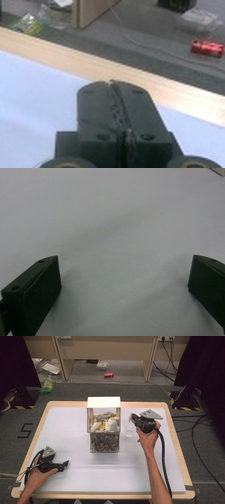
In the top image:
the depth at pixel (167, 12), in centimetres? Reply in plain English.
The z-distance from the camera to pixel (167, 12) is 202.3 cm.

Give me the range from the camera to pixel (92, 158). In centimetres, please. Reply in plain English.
The estimated depth of pixel (92, 158) from the camera is 8.2 cm.

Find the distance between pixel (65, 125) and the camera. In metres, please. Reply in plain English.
The z-distance from the camera to pixel (65, 125) is 0.318 m.

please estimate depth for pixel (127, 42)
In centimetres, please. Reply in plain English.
Pixel (127, 42) is at a depth of 172.7 cm.

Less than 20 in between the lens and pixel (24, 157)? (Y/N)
Y

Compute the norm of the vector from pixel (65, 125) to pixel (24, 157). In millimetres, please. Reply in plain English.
The direct distance between pixel (65, 125) and pixel (24, 157) works out to 51 mm.

